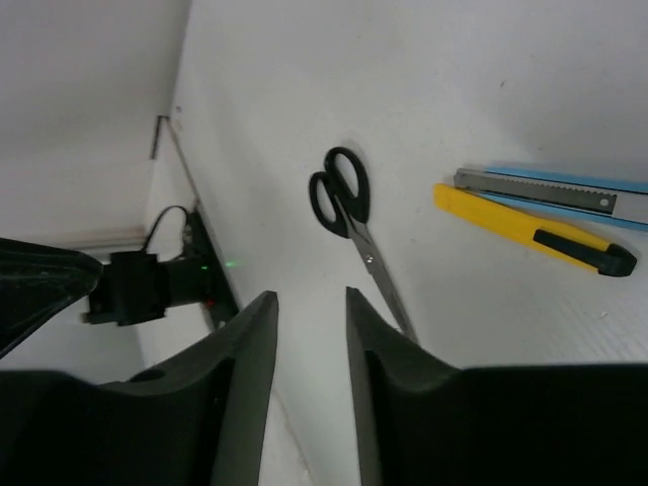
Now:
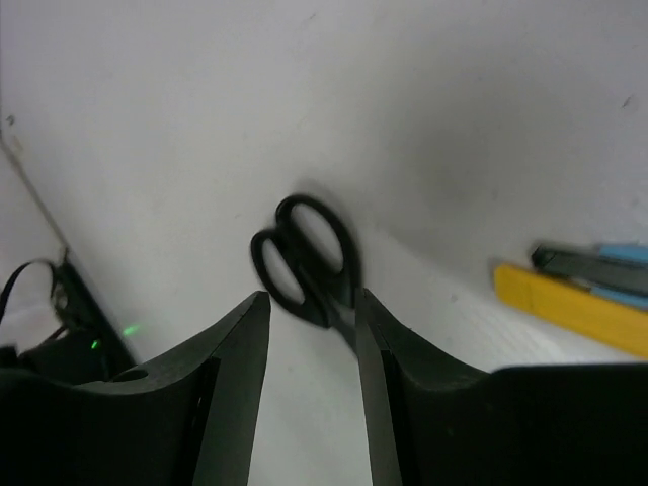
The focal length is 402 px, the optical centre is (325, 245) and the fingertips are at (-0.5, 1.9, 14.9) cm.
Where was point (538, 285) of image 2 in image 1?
[454, 194]
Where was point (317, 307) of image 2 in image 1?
[342, 224]
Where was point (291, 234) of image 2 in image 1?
[332, 173]
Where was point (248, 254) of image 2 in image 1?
[308, 191]
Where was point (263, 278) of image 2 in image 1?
[314, 205]
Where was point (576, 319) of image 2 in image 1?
[470, 212]
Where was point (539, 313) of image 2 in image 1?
[454, 212]
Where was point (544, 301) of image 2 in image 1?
[457, 204]
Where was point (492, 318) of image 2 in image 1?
[435, 220]
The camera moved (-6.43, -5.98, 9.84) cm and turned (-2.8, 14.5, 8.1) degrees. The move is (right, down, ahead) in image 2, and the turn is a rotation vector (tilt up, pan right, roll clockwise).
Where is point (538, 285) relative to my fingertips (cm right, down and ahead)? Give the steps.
In image 1: (454, 194)
Lens distortion: small
Corrected for the turn = (454, 194) rotated by (2.8, -14.5, -8.1) degrees = (340, 167)
Parallax in x = 340 − 538 = -198 px
Pixels from centre = 340 − 325 = 15 px
Depth = (focal length × move right − pixels from centre × move ahead) / parallax = (402 × (-6.43) − 15 × 9.84) / (-198) = (-2584.86 − 147.6) / (-198) = -2732.46 / (-198) = 13.8 cm
Right of the camera = (x − centre x) × depth / focal length = (538 − 325) × 13.8 / 402 = 7.3 cm
Down from the camera = (y − centre y) × depth / focal length = (285 − 245) × 13.8 / 402 = 1.4 cm
Offset = (right, down, depth) − fingertips = (7.3, 1.4, 13.8) − (-0.5, 1.9, 14.9) = (7.8, -0.5, -1.1) cm
Between the fingers? no
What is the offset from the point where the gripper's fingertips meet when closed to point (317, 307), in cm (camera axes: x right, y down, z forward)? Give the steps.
In image 1: (342, 224)
Lens distortion: small
Corrected for the turn = (342, 224) rotated by (2.8, -14.5, -8.1) degrees = (234, 209)
Parallax in y = 209 − 307 = -98 px
Pixels from centre = 209 − 245 = -36 px
Depth = (focal length × move down − pixels from centre × move ahead) / parallax = (402 × (-5.98) − (-36) × 9.84) / (-98) = (-2403.96 − (-354.24)) / (-98) = -2049.72 / (-98) = 20.9 cm
Right of the camera = (x − centre x) × depth / focal length = (317 − 325) × 20.9 / 402 = -0.4 cm
Down from the camera = (y − centre y) × depth / focal length = (307 − 245) × 20.9 / 402 = 3.2 cm
Offset = (right, down, depth) − fingertips = (-0.4, 3.2, 20.9) − (-0.5, 1.9, 14.9) = (0.1, 1.3, 6.0) cm
Between the fingers? no
